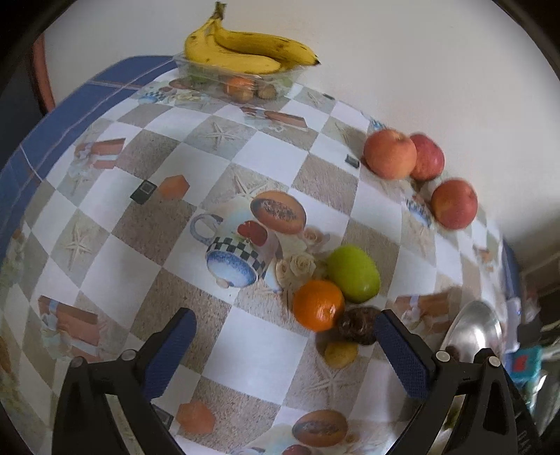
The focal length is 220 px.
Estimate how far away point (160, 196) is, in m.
0.17
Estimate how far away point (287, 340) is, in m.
0.16
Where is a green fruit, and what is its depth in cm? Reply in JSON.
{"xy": [352, 271], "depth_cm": 15.5}
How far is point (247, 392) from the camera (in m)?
0.13
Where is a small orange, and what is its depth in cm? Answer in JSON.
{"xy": [317, 308], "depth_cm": 14.2}
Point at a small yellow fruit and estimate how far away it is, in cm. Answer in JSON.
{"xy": [341, 354], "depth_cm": 14.0}
